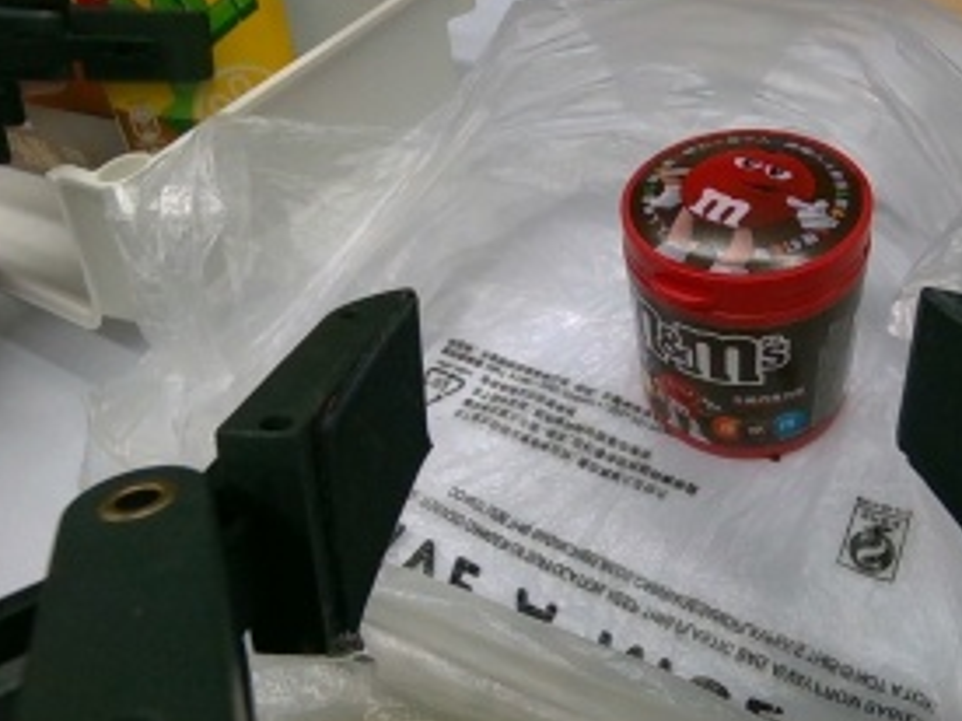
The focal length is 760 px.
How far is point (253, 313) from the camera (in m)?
0.24
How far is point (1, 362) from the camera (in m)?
0.30
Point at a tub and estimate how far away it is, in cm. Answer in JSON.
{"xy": [746, 292], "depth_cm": 17.7}
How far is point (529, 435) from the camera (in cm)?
24.2
